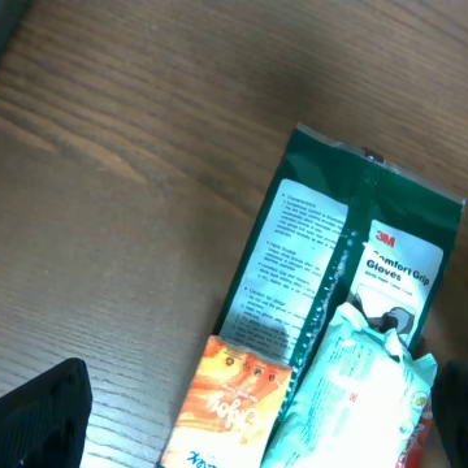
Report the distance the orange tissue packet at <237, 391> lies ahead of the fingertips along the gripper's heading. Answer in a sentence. Ignoring sideways offset, the orange tissue packet at <237, 391> is ahead of the fingertips along the tool axis by 4.0 inches.
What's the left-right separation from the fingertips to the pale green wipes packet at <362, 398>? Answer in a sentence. Centering the tool tip on the pale green wipes packet at <362, 398> calls for a sideways translation of 2.4 inches to the right.
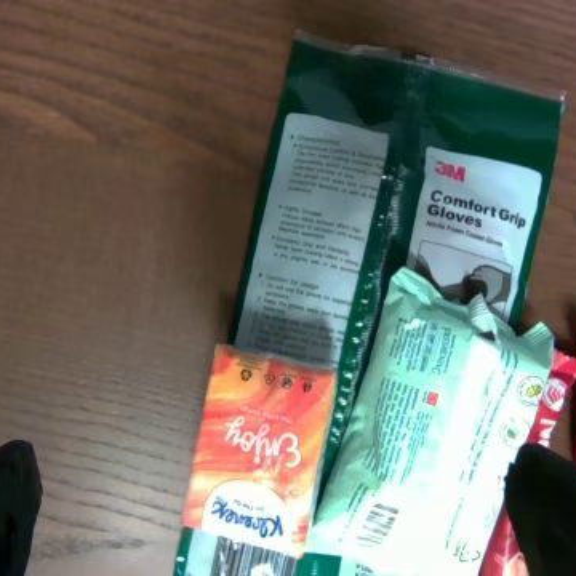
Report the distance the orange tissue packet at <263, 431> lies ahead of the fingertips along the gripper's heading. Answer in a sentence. Ignoring sideways offset, the orange tissue packet at <263, 431> is ahead of the fingertips along the tool axis by 3.4 inches.
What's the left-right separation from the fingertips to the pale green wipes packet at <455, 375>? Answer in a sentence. Centering the tool tip on the pale green wipes packet at <455, 375> calls for a sideways translation of 3.0 inches to the right.
